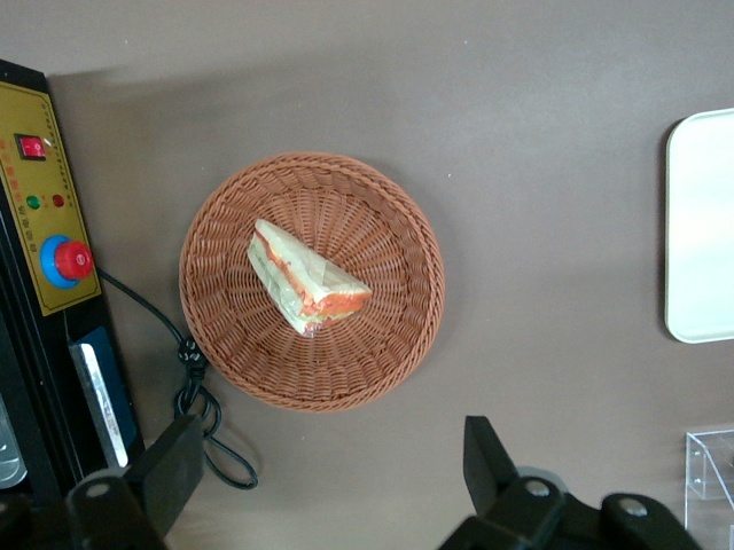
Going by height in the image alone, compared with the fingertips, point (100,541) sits lower.
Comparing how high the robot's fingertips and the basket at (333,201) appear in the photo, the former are lower.
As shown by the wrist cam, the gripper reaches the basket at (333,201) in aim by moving up.
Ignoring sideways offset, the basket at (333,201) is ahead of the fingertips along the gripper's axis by 36.2 cm.
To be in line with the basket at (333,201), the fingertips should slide 2.8 cm to the left.
